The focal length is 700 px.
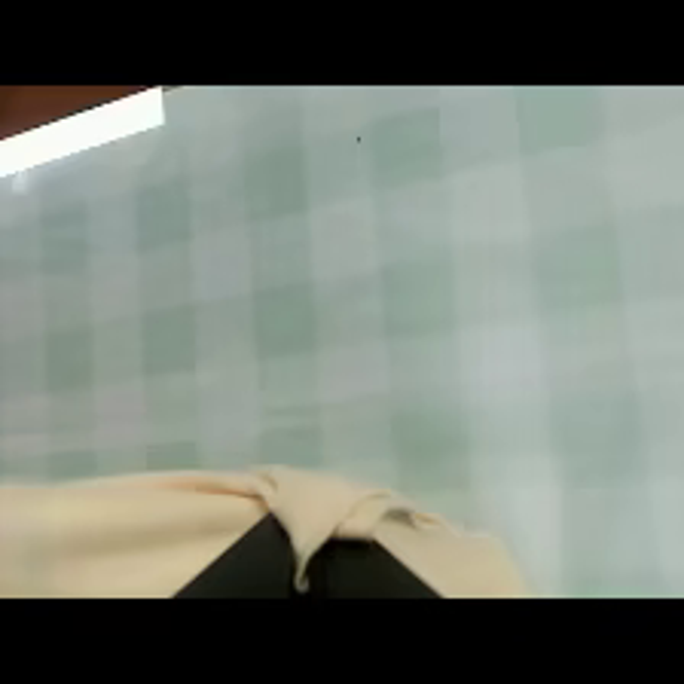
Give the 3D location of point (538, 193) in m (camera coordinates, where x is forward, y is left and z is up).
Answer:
(0.367, -0.127, 0.098)

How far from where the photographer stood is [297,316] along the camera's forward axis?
0.414 meters

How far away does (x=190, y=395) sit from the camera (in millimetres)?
438

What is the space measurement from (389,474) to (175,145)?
0.838ft

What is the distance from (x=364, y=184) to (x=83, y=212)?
0.204 meters

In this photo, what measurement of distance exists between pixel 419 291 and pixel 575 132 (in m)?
0.112

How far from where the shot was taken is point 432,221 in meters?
0.388

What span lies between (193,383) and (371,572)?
0.308 meters

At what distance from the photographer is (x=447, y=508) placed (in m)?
0.371

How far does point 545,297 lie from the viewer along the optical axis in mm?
362

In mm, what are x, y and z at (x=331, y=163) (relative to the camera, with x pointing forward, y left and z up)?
(414, -20, 128)

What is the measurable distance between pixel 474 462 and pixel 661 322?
0.370 feet

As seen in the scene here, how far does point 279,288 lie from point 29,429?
0.679 feet

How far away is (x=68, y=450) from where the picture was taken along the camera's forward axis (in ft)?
1.542

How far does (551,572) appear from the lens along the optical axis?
347mm

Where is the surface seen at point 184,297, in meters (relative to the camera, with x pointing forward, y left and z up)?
(0.445, 0.071, 0.052)

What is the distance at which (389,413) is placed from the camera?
388mm

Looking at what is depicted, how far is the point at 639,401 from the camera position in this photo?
0.340 metres
